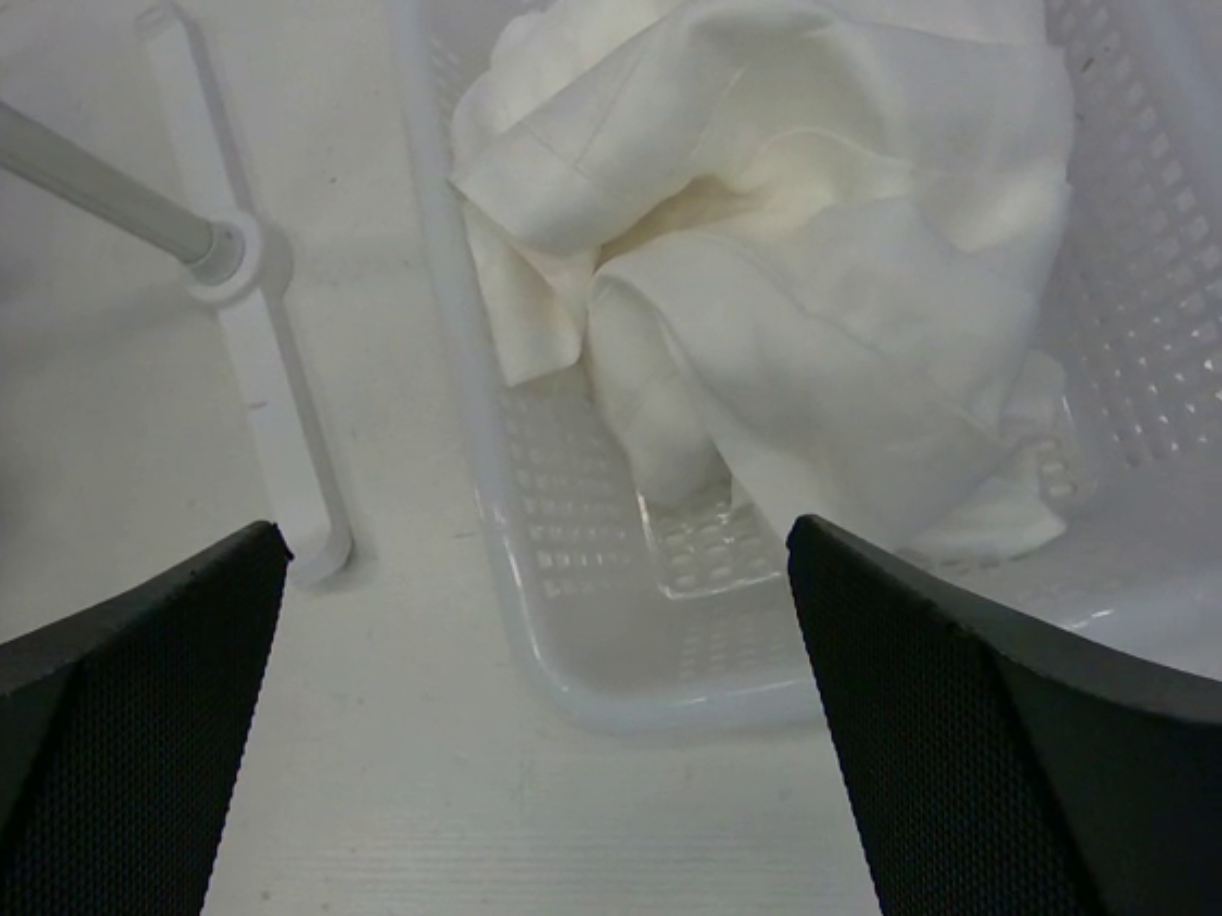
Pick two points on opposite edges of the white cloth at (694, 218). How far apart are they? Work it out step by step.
True size ≈ 20.1 cm
Edges: (467, 218), (1064, 218)
Size in pixels = 1064 − 467 = 597 px
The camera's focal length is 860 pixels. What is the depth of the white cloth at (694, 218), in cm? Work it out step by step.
Distance = focal length × true size / size in pixels = 860 × 20.1 / 597 = 29.0 cm
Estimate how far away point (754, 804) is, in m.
0.354
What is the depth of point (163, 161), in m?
0.516
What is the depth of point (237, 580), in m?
0.126
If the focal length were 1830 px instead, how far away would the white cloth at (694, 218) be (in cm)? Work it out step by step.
Distance = focal length × true size / size in pixels = 1830 × 20.1 / 597 = 61.6 cm
